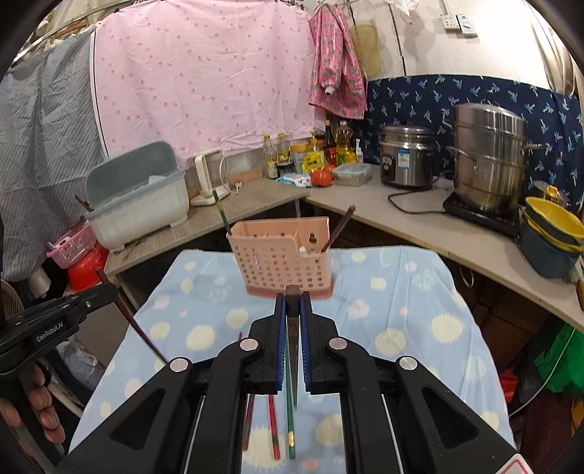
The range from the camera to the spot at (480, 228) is 20.5 inches.
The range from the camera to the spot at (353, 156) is 42.8 inches.
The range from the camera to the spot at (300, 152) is 42.3 inches.
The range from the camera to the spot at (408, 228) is 22.8 inches.
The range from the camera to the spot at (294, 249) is 15.2 inches.
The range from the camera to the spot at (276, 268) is 16.7 inches.
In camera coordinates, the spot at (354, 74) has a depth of 36.6 inches.
